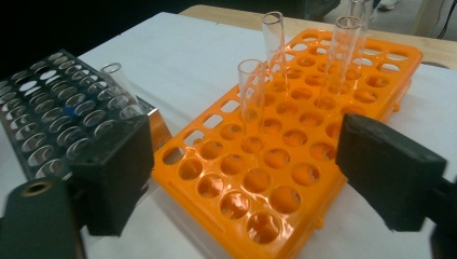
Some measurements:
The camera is one hundred eighty-seven millimetres above the tabletop.
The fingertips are one hundred one millimetres off the tabletop.
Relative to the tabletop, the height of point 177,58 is zero millimetres.
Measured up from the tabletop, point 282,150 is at forty-eight millimetres.
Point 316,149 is forty-seven millimetres above the tabletop.
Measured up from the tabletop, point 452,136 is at zero millimetres.
